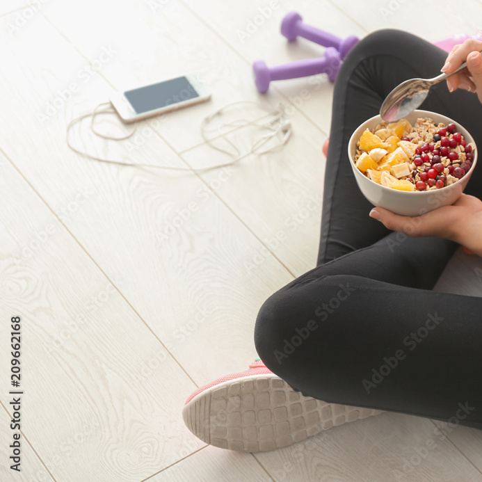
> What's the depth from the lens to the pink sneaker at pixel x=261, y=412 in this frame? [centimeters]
105 cm
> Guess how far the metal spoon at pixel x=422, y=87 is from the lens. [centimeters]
105 cm
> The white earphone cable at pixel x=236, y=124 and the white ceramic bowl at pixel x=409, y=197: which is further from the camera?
the white earphone cable
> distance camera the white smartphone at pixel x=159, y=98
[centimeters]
146 cm
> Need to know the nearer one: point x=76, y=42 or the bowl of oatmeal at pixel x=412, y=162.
the bowl of oatmeal at pixel x=412, y=162
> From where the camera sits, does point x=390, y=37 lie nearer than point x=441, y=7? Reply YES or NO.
YES
